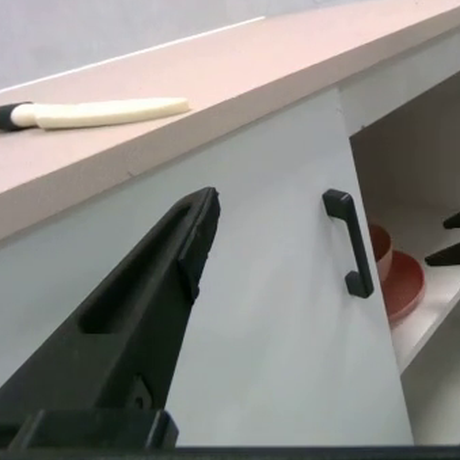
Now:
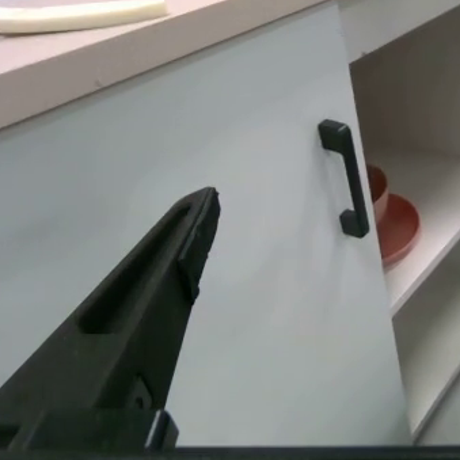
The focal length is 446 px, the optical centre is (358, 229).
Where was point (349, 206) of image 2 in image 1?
[353, 268]
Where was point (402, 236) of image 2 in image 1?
[407, 293]
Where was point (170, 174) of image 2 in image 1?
hidden
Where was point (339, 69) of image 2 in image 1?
[341, 144]
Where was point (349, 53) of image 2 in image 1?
[348, 128]
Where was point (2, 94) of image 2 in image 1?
[49, 188]
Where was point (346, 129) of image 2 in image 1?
[349, 197]
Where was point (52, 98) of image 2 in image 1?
[90, 188]
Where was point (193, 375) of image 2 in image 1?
[207, 438]
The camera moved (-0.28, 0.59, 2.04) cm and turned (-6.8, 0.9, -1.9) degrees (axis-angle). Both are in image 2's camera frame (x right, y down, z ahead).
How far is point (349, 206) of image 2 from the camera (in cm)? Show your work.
Same point in image 1: (353, 268)
Lens distortion: small
Corrected for the turn = (353, 268) rotated by (6.8, -0.9, 1.9) degrees = (346, 215)
Parallax in y = 215 - 206 = 9 px, too small to triangulate
Depth ≈ 36.3 cm
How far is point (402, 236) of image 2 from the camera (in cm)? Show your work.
Same point in image 1: (407, 293)
Lens distortion: small
Corrected for the turn = (407, 293) rotated by (6.8, -0.9, 1.9) degrees = (398, 241)
Parallax in y = 241 - 236 = 5 px, too small to triangulate
Depth ≈ 60.2 cm
